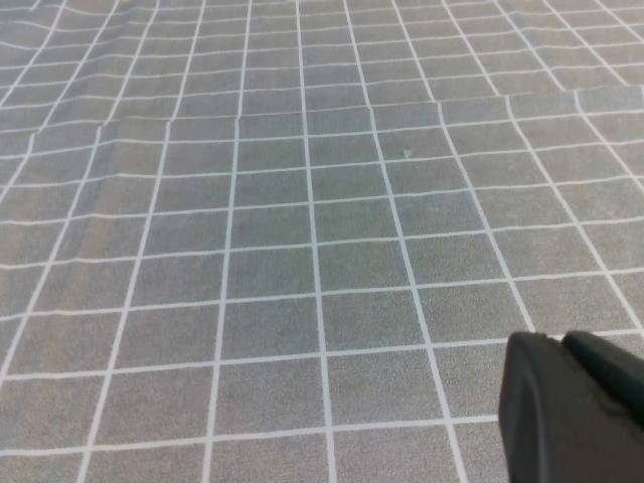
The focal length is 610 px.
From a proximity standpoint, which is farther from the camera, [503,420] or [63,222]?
[63,222]

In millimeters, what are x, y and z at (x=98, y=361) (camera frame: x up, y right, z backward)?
(-49, -102, -284)

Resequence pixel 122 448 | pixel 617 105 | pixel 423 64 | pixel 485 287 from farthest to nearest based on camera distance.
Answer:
pixel 423 64
pixel 617 105
pixel 485 287
pixel 122 448

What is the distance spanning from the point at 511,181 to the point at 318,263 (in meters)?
0.14

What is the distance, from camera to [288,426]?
25.4 cm

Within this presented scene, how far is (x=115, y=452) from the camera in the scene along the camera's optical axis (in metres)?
0.25

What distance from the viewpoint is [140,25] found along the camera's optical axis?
600 mm

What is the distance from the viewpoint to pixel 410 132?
427mm

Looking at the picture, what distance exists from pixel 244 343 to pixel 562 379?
8.07 inches

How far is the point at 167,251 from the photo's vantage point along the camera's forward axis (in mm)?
342

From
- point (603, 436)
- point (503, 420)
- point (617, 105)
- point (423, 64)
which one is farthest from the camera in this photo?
point (423, 64)

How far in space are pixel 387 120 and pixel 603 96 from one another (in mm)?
160

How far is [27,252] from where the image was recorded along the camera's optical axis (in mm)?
347

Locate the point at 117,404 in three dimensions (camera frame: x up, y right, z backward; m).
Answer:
(-0.065, -0.087, -0.266)

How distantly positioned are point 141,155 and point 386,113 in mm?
178

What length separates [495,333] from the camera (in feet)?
0.94

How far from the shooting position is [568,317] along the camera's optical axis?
0.959 ft

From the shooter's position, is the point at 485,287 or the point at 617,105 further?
the point at 617,105

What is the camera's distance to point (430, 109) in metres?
0.45

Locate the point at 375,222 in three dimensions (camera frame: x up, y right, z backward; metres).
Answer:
(0.019, 0.033, -0.353)

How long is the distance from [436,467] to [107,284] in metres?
0.19

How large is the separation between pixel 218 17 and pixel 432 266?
40.5cm

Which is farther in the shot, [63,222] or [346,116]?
[346,116]
